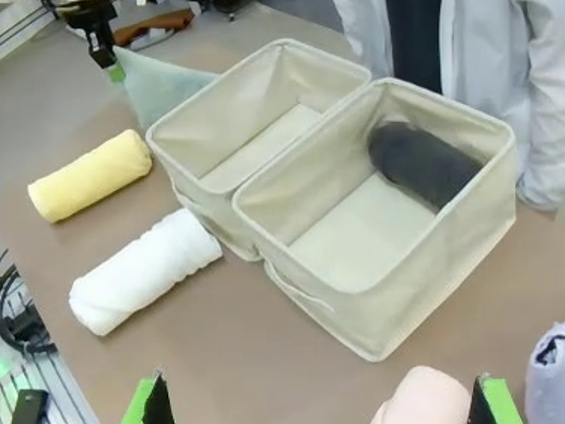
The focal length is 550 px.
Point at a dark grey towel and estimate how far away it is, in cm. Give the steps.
Location: (432, 169)
Opposite edges: (402, 188), (435, 135)
Size in pixels = sqrt((435 - 402)^2 + (188 - 135)^2) = 62 px
Real size: about 8.3 cm
Distance = focal length * real size / size in pixels = 550 * 8.3 / 62 = 73.6 cm
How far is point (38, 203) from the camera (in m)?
0.86
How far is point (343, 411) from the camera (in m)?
0.58
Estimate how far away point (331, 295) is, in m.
0.54
